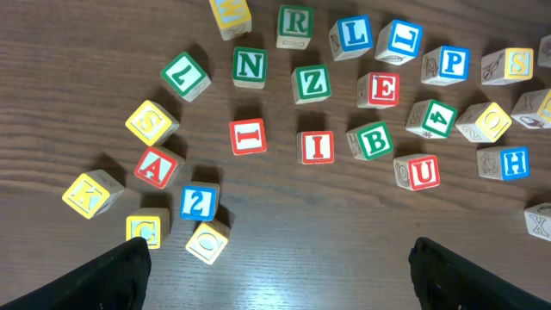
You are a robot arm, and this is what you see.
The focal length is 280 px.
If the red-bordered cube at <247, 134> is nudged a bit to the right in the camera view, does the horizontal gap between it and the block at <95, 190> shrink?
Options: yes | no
no
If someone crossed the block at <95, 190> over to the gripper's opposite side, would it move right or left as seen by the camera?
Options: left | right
right
